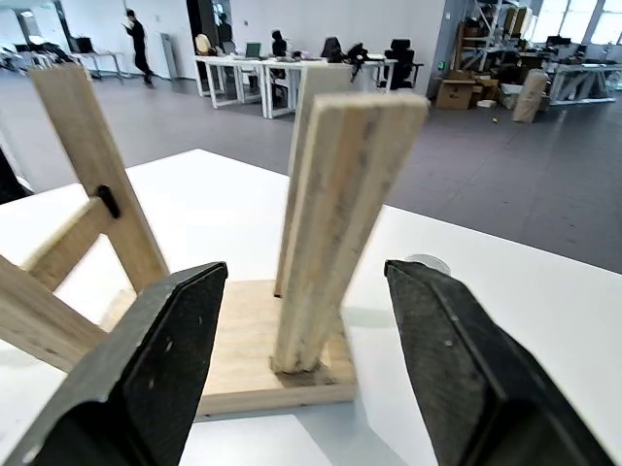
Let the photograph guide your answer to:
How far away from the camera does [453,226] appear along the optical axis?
468 mm

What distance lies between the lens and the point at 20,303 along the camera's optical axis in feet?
0.358

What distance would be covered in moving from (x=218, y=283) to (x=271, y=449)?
184 millimetres

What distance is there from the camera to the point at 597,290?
1.144ft

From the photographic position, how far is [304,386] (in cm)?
22.9

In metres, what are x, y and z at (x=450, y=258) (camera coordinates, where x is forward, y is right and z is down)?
(0.404, 0.194, 0.010)

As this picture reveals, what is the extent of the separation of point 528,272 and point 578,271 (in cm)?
6.6

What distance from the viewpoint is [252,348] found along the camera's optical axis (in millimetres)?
260

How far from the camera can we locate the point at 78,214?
0.168m

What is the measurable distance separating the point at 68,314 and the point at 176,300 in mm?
97

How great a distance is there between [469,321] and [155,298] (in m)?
0.069

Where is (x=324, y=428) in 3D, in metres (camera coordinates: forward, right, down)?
(0.229, 0.012, 0.137)

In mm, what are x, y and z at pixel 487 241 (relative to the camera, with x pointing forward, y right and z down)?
(436, 264, -15)

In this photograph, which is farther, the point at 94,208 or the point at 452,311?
the point at 94,208

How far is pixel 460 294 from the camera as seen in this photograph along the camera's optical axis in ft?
0.226

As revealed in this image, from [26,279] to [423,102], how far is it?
15.2 centimetres

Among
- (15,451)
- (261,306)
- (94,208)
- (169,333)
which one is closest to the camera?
(15,451)

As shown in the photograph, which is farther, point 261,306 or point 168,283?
point 261,306

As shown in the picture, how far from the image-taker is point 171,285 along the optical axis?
7.3 cm

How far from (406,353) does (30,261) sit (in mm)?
171

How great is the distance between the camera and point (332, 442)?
0.221 meters

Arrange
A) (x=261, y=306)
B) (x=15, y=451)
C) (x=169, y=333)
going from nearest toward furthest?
(x=15, y=451)
(x=169, y=333)
(x=261, y=306)

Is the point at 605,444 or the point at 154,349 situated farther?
the point at 605,444
